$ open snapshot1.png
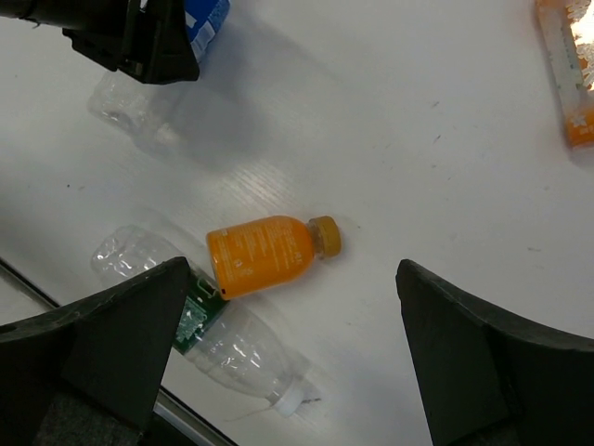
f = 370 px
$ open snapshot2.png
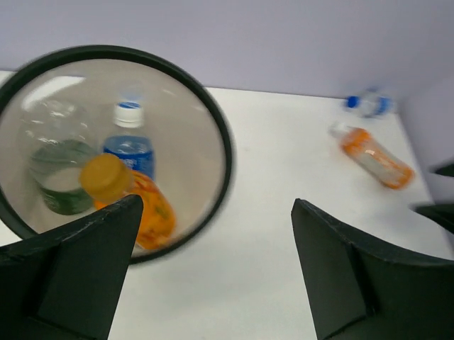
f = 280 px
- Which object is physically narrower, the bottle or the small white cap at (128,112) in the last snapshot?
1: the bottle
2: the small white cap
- 2
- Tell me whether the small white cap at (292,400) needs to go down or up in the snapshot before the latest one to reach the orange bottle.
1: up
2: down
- 1
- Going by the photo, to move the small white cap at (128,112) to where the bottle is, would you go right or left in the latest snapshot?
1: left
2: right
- 2
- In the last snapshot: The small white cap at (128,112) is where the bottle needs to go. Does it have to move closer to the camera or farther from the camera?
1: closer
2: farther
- 1
